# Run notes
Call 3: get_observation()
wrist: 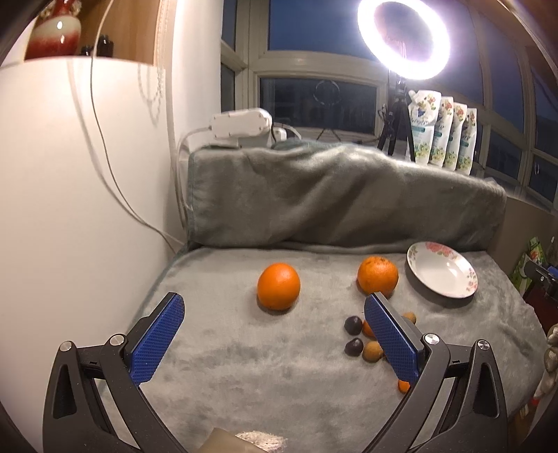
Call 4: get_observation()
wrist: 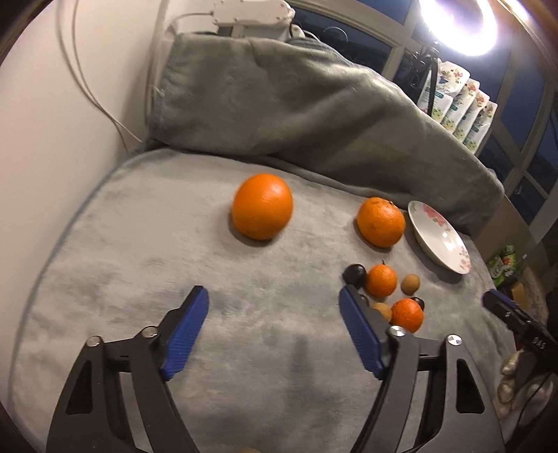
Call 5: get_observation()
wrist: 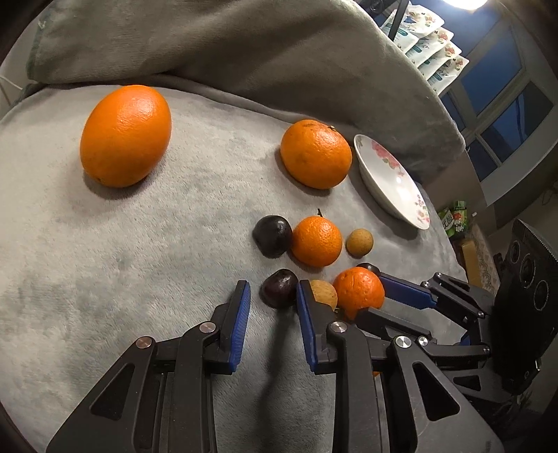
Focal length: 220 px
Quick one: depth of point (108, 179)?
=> About 3.8 inches
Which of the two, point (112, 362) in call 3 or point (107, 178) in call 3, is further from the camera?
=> Point (107, 178) in call 3
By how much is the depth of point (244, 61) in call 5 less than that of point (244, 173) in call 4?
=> 4.4 inches
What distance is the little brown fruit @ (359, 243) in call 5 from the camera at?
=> About 7.0 inches
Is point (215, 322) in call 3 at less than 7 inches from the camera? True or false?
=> False
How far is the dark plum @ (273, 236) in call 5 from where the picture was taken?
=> About 5.4 inches
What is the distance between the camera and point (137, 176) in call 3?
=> About 11.3 inches
